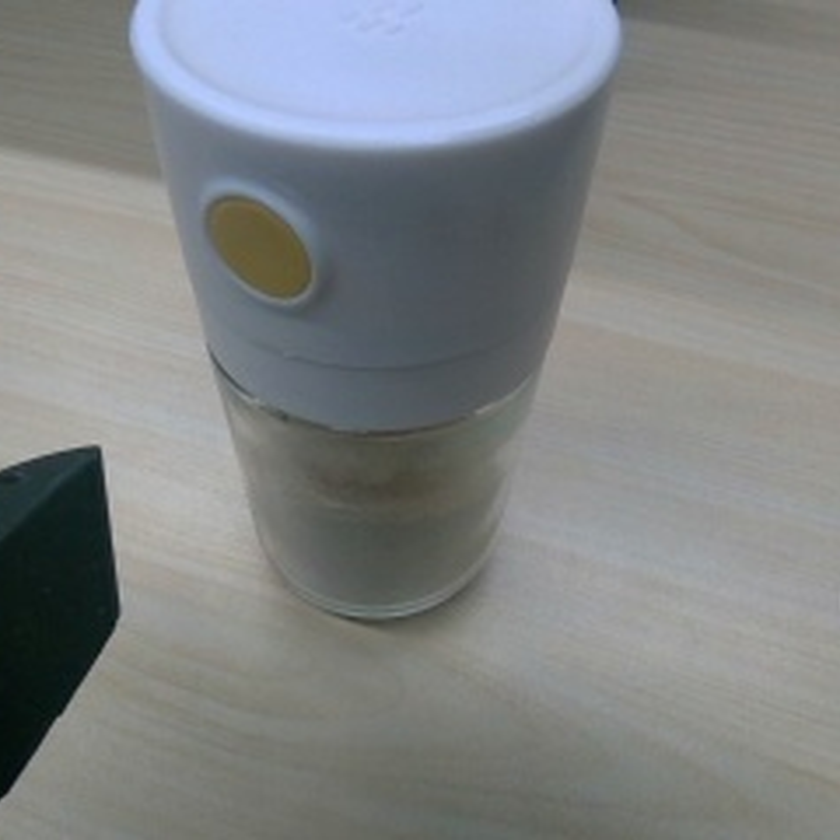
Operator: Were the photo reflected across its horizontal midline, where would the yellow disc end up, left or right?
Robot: left
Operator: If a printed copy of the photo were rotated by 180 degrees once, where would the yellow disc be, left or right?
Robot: right
